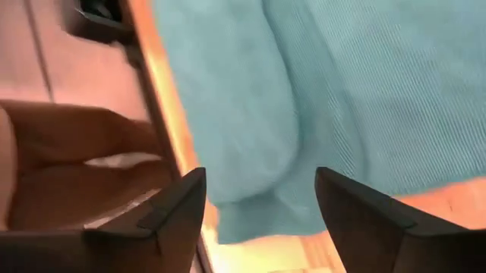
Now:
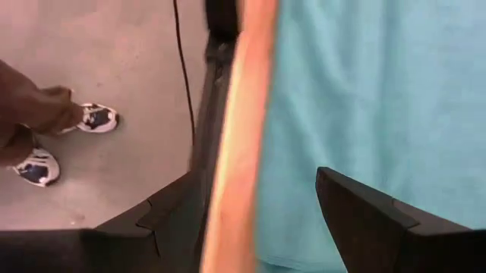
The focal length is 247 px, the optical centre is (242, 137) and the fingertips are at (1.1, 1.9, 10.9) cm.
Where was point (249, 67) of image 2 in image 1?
[158, 53]
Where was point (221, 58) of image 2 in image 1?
[135, 56]
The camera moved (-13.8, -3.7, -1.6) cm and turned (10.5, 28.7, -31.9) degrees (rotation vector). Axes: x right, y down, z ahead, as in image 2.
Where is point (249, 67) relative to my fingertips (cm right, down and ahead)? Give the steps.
Match in image 1: (158, 53)
Lens distortion: small
Without the rotation = (158, 53) rotated by (-10.5, -28.7, 31.9) degrees = (65, 7)
Parallax in x = 65 - 249 = -184 px
Pixels from centre = 65 - 242 = -177 px
Depth = (focal length * move right - pixels from centre * move ahead) / parallax = (247 * (-13.8) - (-177) * (-1.6)) / (-184) = (-3408.6 - 283.2) / (-184) = -3691.8 / (-184) = 20.1 cm
Right of the camera = (x - centre x) * depth / focal length = (249 - 242) * 20.1 / 247 = 0.6 cm
Down from the camera = (y - centre y) * depth / focal length = (67 - 137) * 20.1 / 247 = -5.7 cm
Offset = (right, down, depth) - fingertips = (0.6, -5.7, 20.1) - (1.1, 1.9, 10.9) = (-0.5, -7.6, 9.2) cm
Is that point where the fingertips would close? no
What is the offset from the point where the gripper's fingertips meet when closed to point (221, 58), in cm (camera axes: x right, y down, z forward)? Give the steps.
Match in image 1: (135, 56)
Lens distortion: small
Without the rotation = (135, 56) rotated by (-10.5, -28.7, 31.9) degrees = (32, -13)
Parallax in x = 32 - 221 = -189 px
Pixels from centre = 32 - 242 = -210 px
Depth = (focal length * move right - pixels from centre * move ahead) / parallax = (247 * (-13.8) - (-210) * (-1.6)) / (-189) = (-3408.6 - 336) / (-189) = -3744.6 / (-189) = 19.8 cm
Right of the camera = (x - centre x) * depth / focal length = (221 - 242) * 19.8 / 247 = -1.7 cm
Down from the camera = (y - centre y) * depth / focal length = (58 - 137) * 19.8 / 247 = -6.3 cm
Offset = (right, down, depth) - fingertips = (-1.7, -6.3, 19.8) - (1.1, 1.9, 10.9) = (-2.8, -8.2, 8.9) cm
Is that point where the fingertips would close? no
